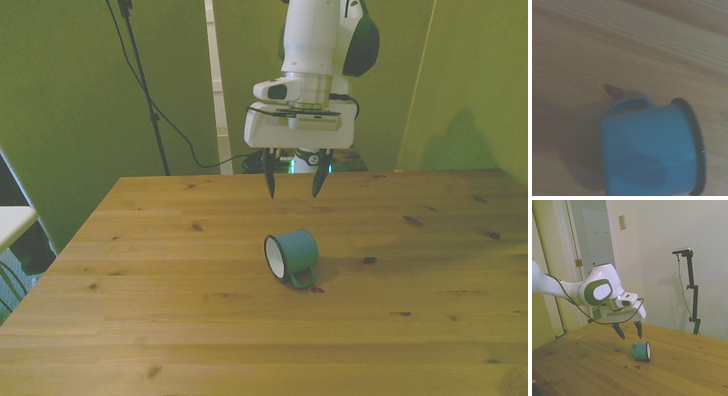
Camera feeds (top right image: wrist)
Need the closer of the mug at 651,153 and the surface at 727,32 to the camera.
The mug at 651,153
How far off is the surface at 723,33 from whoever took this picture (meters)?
0.342 meters
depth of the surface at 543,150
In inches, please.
10.7 inches
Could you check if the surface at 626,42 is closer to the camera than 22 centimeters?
No
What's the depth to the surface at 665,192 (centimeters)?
21.8 centimeters
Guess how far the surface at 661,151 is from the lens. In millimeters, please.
209 millimeters
